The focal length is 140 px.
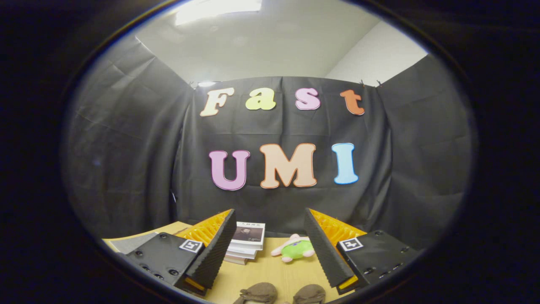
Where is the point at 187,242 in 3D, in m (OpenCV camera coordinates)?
(-0.057, 0.066, 0.061)

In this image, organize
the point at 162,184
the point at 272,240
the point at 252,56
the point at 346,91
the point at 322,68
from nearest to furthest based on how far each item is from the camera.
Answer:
1. the point at 272,240
2. the point at 162,184
3. the point at 346,91
4. the point at 252,56
5. the point at 322,68

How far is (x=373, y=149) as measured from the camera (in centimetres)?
81.7

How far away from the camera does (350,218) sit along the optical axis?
2.447 ft

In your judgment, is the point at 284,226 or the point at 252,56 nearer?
the point at 284,226

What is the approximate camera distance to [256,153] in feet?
3.131

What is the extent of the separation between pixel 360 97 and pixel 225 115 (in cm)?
120.8

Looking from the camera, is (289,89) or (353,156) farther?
(289,89)

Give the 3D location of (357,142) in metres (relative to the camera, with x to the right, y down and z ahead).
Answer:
(0.612, -0.127, 0.873)

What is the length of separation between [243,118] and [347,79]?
160.2 cm

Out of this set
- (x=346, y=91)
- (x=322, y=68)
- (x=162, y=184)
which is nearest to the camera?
(x=162, y=184)

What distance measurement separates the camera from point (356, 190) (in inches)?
30.93

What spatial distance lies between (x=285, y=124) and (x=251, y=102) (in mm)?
386

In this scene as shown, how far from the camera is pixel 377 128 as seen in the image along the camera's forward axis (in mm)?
836

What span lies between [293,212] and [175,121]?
129.4 centimetres

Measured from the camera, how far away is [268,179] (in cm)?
90.5

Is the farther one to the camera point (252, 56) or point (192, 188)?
point (252, 56)

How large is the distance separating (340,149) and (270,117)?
0.583m

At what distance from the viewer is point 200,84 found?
130.7 cm

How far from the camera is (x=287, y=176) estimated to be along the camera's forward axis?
89.3 centimetres

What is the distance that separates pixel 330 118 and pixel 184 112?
52.16 inches

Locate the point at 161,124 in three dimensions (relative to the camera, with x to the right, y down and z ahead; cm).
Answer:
(-90.4, -30.7, 82.5)

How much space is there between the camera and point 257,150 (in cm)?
95.8
